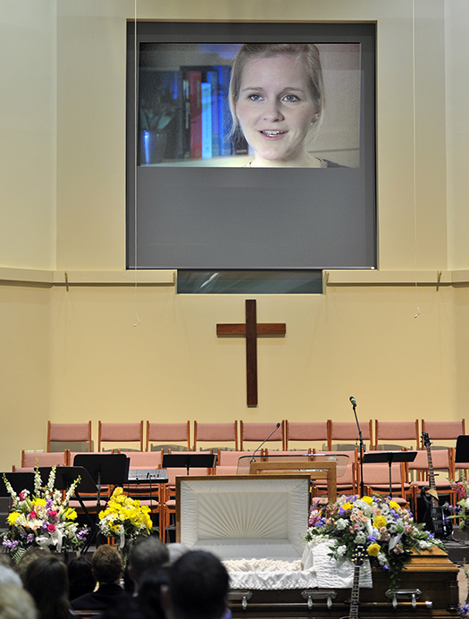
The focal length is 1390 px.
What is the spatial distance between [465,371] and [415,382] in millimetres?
717

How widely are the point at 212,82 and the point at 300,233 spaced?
259 centimetres

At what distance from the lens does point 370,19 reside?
20234mm

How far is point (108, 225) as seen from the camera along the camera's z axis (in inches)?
775

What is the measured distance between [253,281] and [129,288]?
1.86 meters

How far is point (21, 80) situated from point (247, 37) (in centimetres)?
358

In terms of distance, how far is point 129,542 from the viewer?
8703 millimetres

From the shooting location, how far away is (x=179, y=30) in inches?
803

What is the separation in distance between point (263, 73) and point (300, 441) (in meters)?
5.49

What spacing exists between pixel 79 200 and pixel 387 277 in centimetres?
451

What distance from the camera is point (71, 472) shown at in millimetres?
10734

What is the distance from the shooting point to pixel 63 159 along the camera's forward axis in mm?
19656

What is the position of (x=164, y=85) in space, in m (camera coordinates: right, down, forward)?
(-1.03, -3.30, 20.41)

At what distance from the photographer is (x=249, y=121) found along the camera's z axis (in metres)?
20.5

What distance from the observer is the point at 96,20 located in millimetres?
19937

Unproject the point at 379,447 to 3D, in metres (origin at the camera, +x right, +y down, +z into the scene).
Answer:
(2.00, 1.91, 19.19)

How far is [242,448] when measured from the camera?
18.9 m

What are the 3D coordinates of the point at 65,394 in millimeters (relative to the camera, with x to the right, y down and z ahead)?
(-2337, 1175, 19172)
